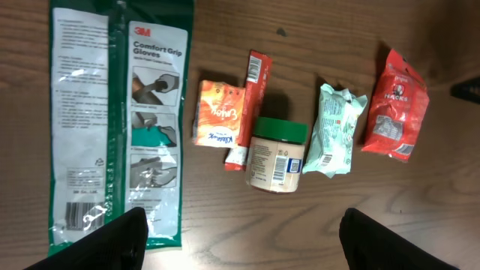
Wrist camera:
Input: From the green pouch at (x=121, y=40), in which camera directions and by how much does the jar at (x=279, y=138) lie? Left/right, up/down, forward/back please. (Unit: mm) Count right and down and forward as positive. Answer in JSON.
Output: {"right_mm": 166, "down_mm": 102, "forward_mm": 23}
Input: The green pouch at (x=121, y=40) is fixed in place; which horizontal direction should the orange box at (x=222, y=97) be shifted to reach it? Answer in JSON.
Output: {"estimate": "left"}
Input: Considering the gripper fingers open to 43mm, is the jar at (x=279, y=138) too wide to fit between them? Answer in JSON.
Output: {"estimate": true}
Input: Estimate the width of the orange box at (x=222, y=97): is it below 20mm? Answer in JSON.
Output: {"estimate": false}
